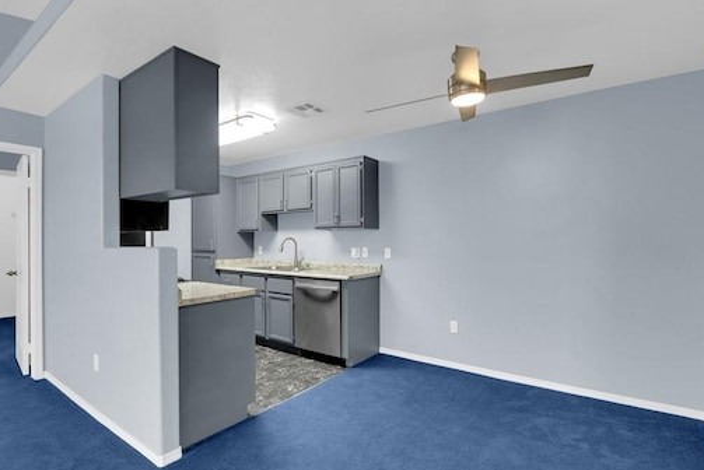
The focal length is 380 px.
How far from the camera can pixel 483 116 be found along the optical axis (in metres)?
3.66

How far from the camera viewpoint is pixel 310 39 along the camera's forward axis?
221 centimetres

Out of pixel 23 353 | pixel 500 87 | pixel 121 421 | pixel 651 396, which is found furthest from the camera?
pixel 23 353

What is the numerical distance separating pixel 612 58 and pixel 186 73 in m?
2.68

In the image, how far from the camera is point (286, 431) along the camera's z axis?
2496 mm

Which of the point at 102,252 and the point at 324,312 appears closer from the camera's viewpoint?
the point at 102,252

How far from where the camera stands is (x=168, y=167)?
7.29 ft

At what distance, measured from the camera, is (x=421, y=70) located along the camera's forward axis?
2.67 meters

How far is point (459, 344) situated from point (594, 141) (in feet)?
6.90

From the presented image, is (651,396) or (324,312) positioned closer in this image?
(651,396)

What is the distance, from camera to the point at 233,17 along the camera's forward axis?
1.94 meters

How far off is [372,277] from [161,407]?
2.54 meters

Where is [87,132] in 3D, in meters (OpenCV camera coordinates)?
(-1.90, -0.73, 2.67)

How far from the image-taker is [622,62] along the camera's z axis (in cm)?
263

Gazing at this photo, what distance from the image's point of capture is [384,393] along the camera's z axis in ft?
10.4

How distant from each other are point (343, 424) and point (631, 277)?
241 centimetres

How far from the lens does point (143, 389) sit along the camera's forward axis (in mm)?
2184

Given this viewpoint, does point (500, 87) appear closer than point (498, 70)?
Yes

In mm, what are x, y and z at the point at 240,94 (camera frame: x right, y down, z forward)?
(-883, -1099, 2984)

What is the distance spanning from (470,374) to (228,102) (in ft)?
10.7

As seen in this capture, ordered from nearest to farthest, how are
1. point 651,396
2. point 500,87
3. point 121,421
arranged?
point 500,87, point 121,421, point 651,396

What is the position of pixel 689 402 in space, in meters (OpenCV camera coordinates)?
(2.37, 1.18, 2.79)

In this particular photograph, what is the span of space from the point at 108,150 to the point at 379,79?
1.93 m
